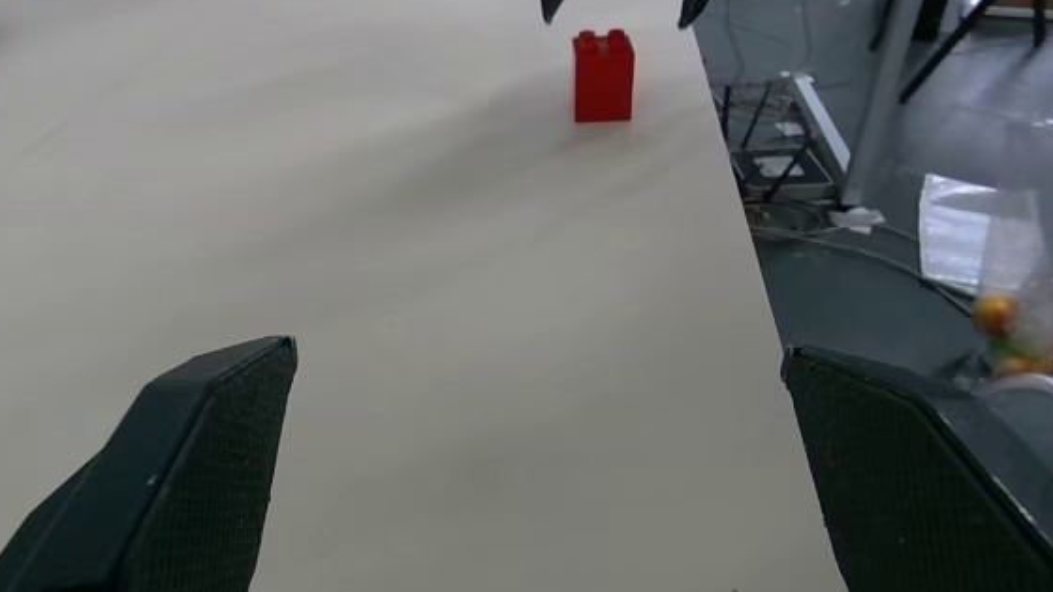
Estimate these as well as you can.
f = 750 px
The width of the red cube @ <604, 59> is 28 millimeters.
A ruler laid along the red cube @ <604, 59> would read about 42 millimeters.
